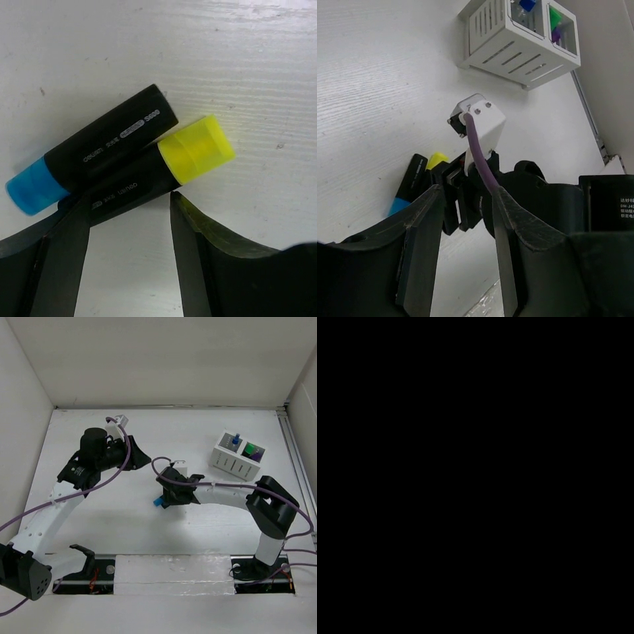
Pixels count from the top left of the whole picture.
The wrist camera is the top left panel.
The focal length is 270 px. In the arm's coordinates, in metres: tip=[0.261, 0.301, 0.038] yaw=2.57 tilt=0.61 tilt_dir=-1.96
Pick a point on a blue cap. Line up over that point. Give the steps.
Blue cap: pixel (36, 187)
Going straight down, the gripper lands at: (130, 198)
Gap right in the image ≈ -0.052 m
Gap up in the image ≈ 0.007 m
Image right, in the arm's axes = (cos(yaw), sin(yaw)) = (cos(2.57), sin(2.57)) = (-0.841, 0.541)
Image up, in the arm's axes = (-sin(yaw), cos(yaw)) = (-0.541, -0.841)
Move = gap right × image right + gap up × image up = -0.052 × (-0.841, 0.541) + 0.007 × (-0.541, -0.841) = (0.040, -0.034) m
New position = tip + move = (0.261, 0.301) + (0.040, -0.034) = (0.301, 0.267) m
Length of the move = √(0.040² + (-0.034)²) = 0.052 m
Lined up before moving (within 0.02 m)? 0.052 ≥ 0.02, so no
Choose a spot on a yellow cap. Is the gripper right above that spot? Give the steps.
Yellow cap: pixel (193, 151)
Going straight down, the gripper lands at: (130, 198)
Gap right in the image ≈ 0.033 m
Gap up in the image ≈ 0.028 m
Image right, in the arm's axes = (cos(yaw), sin(yaw)) = (cos(2.57), sin(2.57)) = (-0.841, 0.541)
Image up, in the arm's axes = (-sin(yaw), cos(yaw)) = (-0.541, -0.841)
Move = gap right × image right + gap up × image up = 0.033 × (-0.841, 0.541) + 0.028 × (-0.541, -0.841) = (-0.043, -0.006) m
New position = tip + move = (0.261, 0.301) + (-0.043, -0.006) = (0.218, 0.295) m
Length of the move = √((-0.043)² + (-0.006)²) = 0.043 m
Lined up (within 0.02 m)? 0.043 ≥ 0.02, so no
